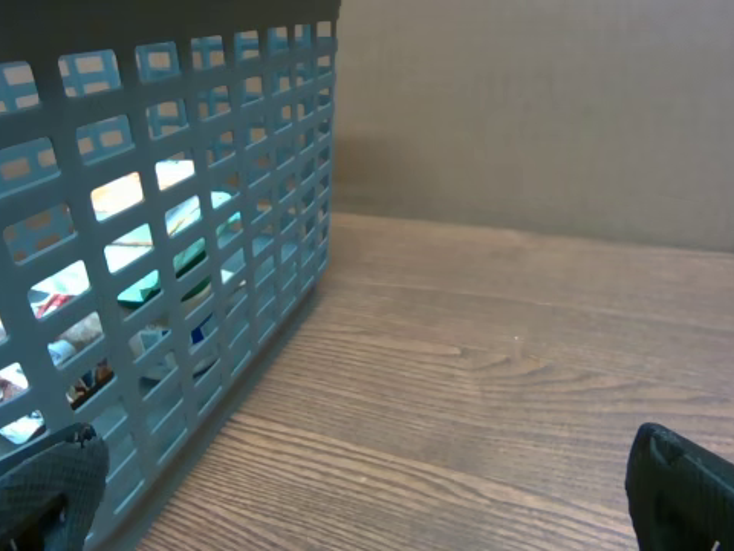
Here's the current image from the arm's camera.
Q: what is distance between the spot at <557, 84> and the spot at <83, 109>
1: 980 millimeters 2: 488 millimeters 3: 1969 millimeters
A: 2: 488 millimeters
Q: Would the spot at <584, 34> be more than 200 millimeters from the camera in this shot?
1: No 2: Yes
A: 2: Yes
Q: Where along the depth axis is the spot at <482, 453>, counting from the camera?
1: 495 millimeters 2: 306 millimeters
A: 2: 306 millimeters
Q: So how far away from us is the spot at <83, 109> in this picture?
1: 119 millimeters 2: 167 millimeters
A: 2: 167 millimeters
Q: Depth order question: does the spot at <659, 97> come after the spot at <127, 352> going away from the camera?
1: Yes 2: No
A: 1: Yes
